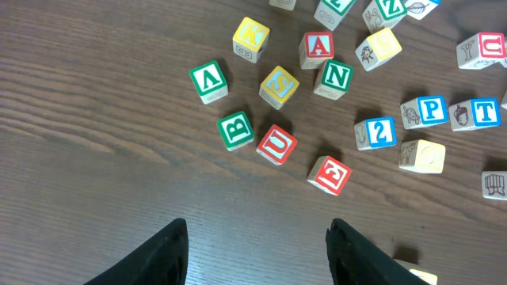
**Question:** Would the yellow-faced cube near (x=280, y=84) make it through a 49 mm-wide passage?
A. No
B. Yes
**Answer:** B

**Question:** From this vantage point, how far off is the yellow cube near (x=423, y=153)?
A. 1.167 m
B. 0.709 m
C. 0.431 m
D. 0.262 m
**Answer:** D

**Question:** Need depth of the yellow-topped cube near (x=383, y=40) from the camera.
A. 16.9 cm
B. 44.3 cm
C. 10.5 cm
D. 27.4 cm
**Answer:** D

